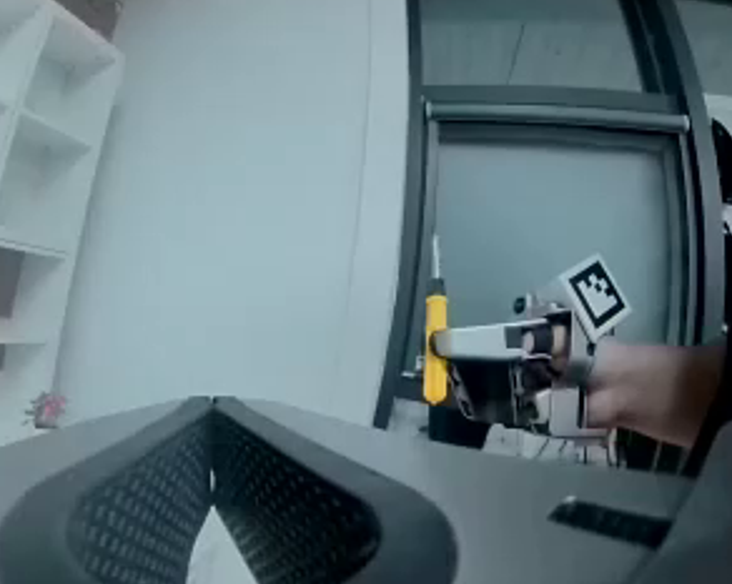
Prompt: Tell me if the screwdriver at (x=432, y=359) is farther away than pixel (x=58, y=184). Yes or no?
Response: no

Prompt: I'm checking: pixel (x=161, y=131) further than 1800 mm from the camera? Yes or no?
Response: no

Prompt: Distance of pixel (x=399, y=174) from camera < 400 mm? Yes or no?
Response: no

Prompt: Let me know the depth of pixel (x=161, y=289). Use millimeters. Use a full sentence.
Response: The z-distance from the camera to pixel (x=161, y=289) is 1004 mm.

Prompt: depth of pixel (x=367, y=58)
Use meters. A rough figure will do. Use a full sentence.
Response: From the viewpoint of this photo, pixel (x=367, y=58) is 0.96 m away.

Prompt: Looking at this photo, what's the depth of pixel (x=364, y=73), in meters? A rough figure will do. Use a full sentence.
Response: The depth of pixel (x=364, y=73) is 0.96 m.

